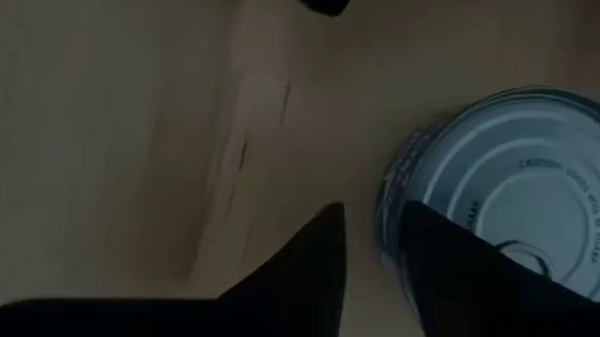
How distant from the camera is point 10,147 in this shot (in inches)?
4.97

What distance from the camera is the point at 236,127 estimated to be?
0.424ft

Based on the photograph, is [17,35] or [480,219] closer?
[480,219]

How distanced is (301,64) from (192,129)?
0.135 ft

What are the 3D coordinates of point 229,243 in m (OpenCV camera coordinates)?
(-0.023, 0.024, 0.131)

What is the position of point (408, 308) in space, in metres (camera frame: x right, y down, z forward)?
(0.038, 0.049, 0.135)

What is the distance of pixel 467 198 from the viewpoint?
0.317ft

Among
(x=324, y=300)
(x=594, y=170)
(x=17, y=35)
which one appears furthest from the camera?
(x=17, y=35)

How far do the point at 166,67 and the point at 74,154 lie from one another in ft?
0.128

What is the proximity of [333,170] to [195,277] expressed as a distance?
0.184 ft

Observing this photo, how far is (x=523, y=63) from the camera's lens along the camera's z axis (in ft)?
0.438

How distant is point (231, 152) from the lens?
0.425 feet

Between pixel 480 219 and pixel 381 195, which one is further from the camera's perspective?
pixel 381 195

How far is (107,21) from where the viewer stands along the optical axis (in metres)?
0.126

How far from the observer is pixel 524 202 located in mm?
96

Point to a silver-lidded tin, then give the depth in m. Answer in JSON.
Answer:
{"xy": [552, 199], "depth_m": 0.096}

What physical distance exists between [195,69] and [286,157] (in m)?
0.041

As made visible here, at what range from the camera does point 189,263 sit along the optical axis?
13.0cm
